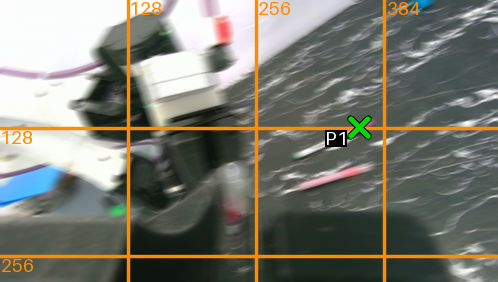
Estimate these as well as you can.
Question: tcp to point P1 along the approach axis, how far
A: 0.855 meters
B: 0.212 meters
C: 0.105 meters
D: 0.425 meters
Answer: B

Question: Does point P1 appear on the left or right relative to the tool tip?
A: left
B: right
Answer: B

